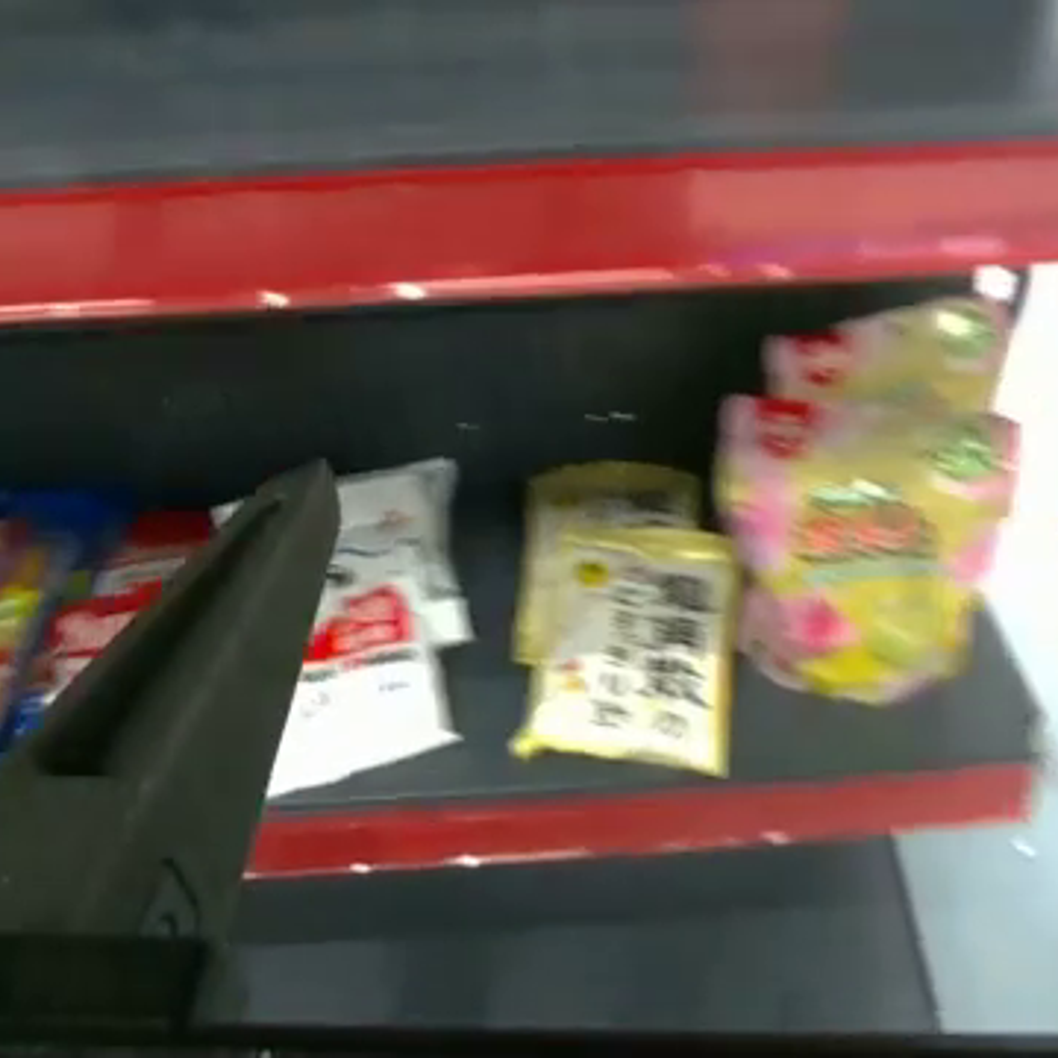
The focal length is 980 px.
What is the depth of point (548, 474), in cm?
81.2
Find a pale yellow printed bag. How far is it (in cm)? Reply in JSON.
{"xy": [633, 615], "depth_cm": 68.6}
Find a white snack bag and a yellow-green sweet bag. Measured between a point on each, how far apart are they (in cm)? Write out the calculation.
White snack bag: pixel (383, 636), depth: about 65.9 cm
Yellow-green sweet bag: pixel (871, 504), depth: about 58.0 cm
Gap in the image plane: about 32.3 cm
Depth gap = 65.9 - 58.0 = 7.9 cm
Distance = sqrt(gap in the image plane^2 + depth gap^2) = sqrt(32.3^2 + 7.9^2) = 33.3 cm
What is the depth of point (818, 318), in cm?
73.8
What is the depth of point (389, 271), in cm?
31.4
